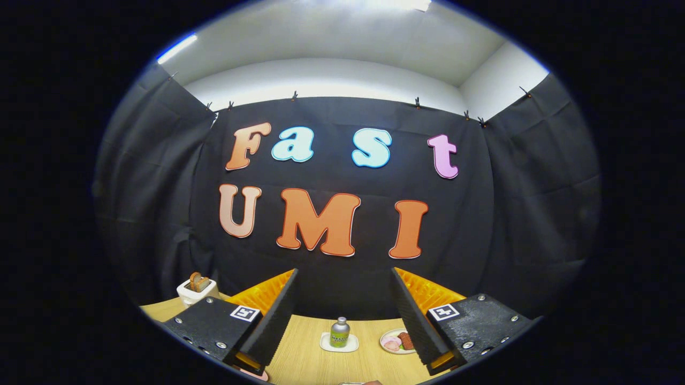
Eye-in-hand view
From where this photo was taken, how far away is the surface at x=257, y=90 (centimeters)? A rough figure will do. 99
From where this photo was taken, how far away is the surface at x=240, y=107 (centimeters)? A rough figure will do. 93
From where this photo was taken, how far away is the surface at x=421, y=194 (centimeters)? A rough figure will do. 76
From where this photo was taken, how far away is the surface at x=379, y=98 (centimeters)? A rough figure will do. 98
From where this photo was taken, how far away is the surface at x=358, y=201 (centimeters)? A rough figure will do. 77
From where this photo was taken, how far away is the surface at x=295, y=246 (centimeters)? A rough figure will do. 75
